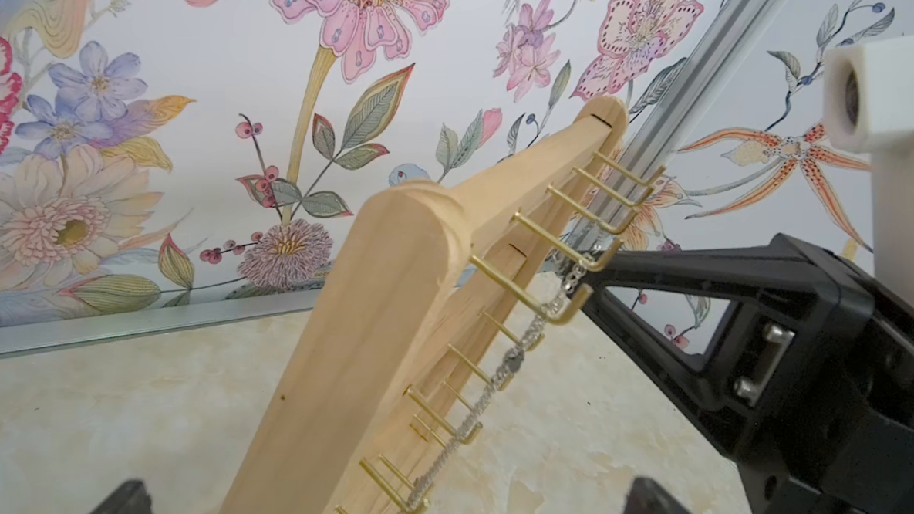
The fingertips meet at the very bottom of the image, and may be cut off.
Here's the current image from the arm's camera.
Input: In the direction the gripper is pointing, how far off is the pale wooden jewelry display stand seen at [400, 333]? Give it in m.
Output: 0.031
